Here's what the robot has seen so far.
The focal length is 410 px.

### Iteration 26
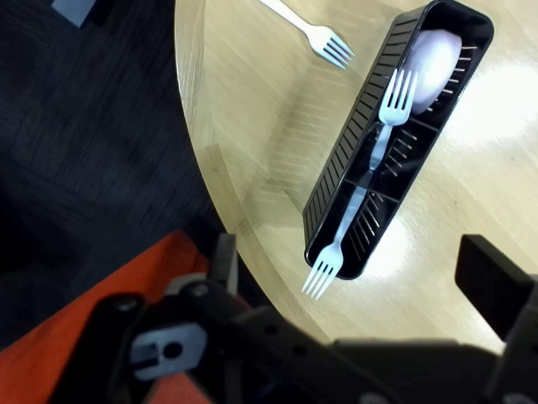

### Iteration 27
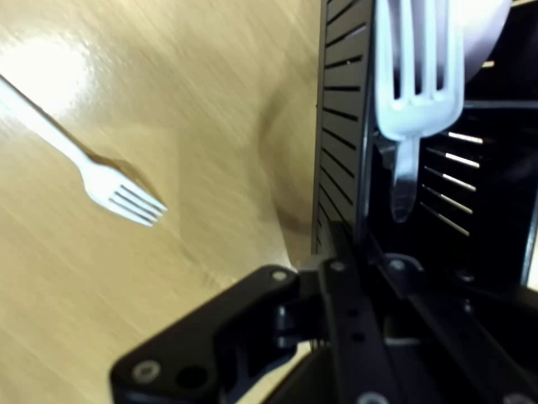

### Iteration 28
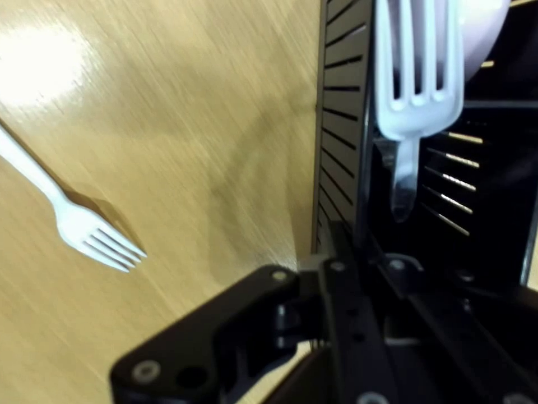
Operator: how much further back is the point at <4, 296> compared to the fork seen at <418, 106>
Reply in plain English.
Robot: My estimate is 0.116 m.
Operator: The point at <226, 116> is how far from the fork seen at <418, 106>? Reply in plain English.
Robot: Roughly 0.118 m in a straight line.
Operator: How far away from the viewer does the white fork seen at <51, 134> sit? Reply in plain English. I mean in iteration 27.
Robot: It's about 0.258 m away.
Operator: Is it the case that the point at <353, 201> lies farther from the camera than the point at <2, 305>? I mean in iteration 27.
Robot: no
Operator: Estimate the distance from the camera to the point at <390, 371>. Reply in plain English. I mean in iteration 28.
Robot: It's about 0.076 m away.
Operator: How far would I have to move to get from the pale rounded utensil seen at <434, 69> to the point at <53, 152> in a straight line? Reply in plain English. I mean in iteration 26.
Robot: I'd say 0.947 m.
